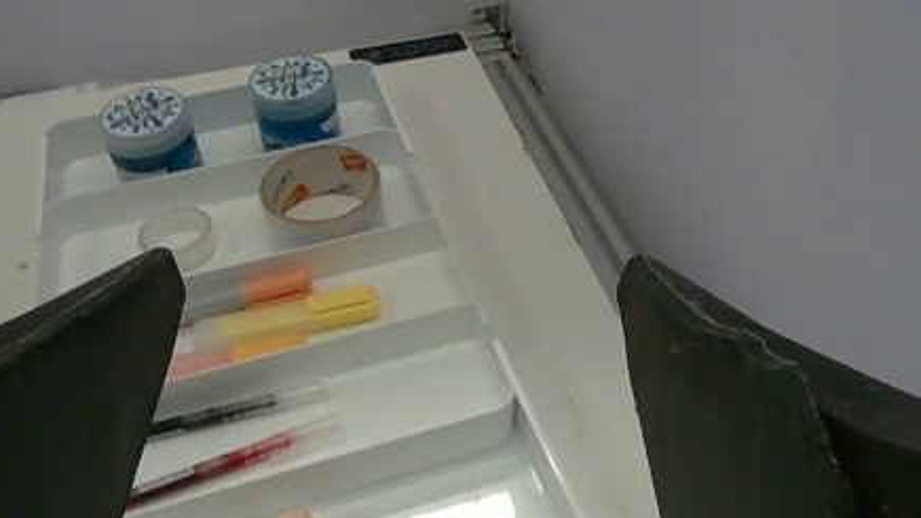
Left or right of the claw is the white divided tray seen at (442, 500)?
right
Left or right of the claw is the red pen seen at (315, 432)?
left
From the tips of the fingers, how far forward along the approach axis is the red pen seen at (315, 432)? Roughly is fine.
about 0.10 metres
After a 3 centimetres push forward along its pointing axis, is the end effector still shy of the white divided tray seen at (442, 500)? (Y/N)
Y
